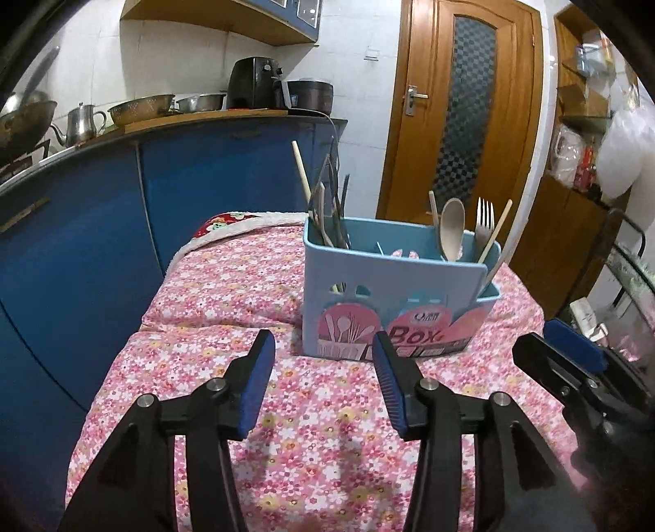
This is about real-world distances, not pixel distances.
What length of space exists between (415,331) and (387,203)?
1364 mm

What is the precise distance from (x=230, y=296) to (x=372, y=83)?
145.3 cm

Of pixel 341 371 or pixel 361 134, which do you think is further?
pixel 361 134

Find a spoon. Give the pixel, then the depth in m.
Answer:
(452,229), 0.214 m

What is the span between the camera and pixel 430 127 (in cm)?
112.2

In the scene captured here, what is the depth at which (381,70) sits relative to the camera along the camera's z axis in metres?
1.063

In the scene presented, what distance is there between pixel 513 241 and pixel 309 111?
1.376 meters

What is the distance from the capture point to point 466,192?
1.253m

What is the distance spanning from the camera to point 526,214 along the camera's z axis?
3.573ft

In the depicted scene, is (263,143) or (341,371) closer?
(341,371)

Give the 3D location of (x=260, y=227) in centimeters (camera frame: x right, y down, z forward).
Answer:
(-11.2, -7.8, 41.2)

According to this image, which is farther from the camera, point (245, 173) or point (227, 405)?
point (245, 173)

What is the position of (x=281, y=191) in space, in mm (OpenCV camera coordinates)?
(-180, -323, 951)

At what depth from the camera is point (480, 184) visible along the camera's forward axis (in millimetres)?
1195

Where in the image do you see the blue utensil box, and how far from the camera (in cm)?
(393, 287), 17.9 cm

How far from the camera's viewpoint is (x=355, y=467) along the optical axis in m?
0.141

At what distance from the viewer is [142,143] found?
0.349 m

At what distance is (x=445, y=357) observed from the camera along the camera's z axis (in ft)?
0.763

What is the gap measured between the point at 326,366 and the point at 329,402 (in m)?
0.037
